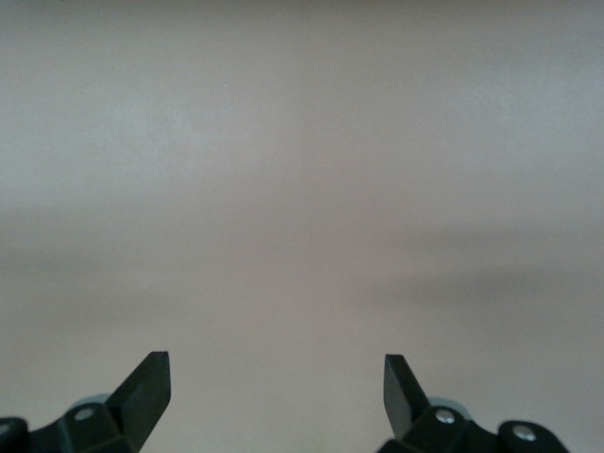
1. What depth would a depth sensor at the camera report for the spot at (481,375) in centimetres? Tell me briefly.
60.6 cm, roughly.
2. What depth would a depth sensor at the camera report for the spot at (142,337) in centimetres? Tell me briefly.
61.9 cm, roughly.
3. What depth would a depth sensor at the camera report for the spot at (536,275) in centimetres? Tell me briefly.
57.3 cm, roughly.
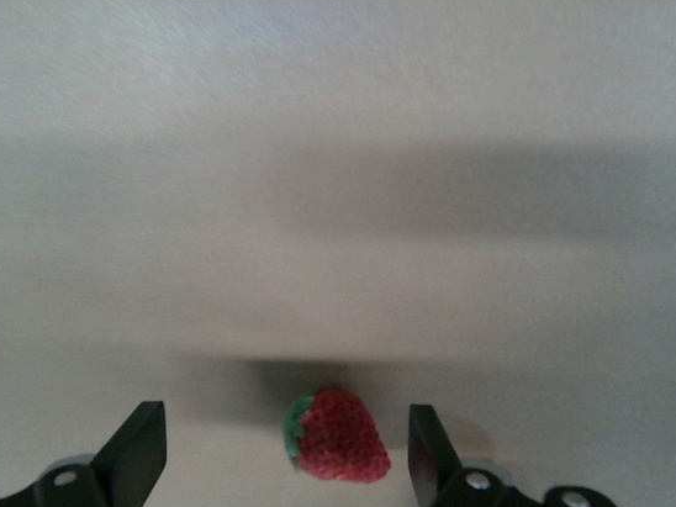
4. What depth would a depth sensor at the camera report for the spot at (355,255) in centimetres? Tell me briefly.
17.0 cm, roughly.
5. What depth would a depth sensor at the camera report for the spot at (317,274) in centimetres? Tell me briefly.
17.3 cm, roughly.
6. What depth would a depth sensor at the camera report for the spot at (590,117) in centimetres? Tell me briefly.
15.2 cm, roughly.
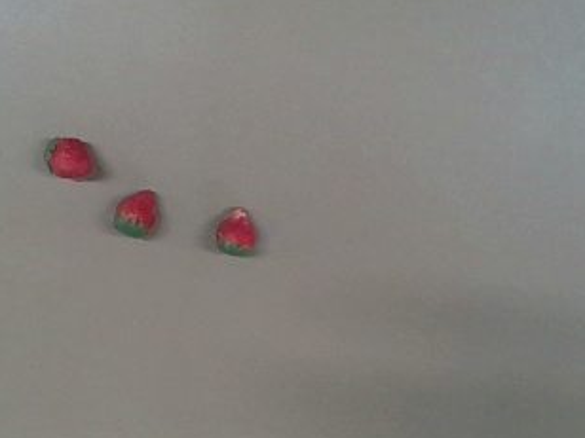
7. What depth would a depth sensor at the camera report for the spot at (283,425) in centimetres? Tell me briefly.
61.7 cm, roughly.
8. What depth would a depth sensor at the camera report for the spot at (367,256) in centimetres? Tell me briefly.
59.9 cm, roughly.
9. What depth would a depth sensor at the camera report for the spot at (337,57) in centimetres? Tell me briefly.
56.9 cm, roughly.
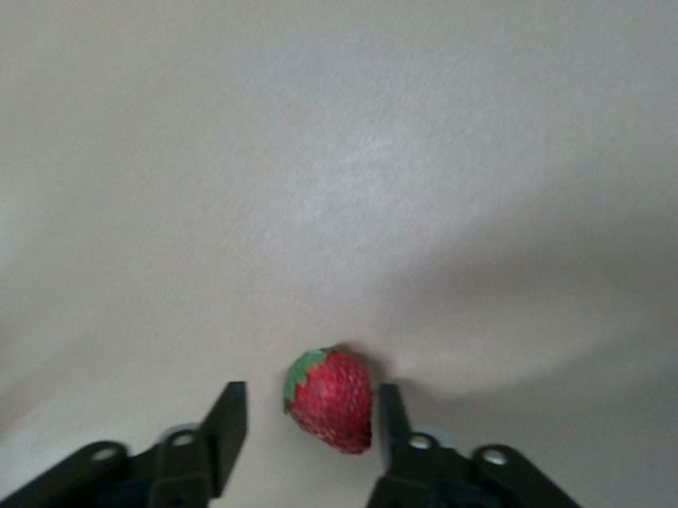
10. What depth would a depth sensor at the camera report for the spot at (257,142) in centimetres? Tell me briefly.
17.2 cm, roughly.
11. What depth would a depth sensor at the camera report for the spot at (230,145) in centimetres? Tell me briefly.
17.6 cm, roughly.
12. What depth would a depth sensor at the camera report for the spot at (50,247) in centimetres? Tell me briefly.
21.8 cm, roughly.
